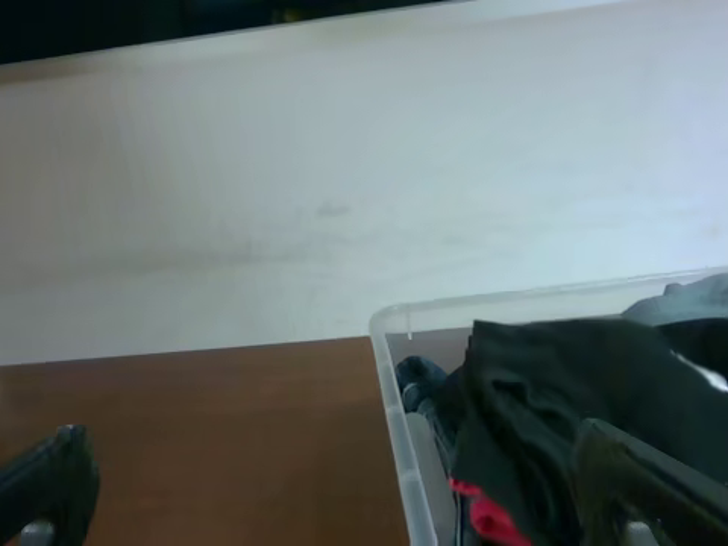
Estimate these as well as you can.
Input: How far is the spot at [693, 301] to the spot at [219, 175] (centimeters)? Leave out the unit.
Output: 49.6
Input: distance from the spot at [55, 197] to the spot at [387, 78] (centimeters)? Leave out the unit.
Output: 44.2
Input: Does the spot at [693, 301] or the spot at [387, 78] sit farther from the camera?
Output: spot at [387, 78]
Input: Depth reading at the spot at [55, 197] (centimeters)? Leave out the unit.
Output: 60.7
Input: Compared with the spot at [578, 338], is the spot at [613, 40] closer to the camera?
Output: no
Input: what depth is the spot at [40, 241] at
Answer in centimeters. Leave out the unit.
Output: 62.6
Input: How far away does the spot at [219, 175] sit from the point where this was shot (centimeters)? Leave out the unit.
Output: 59.6
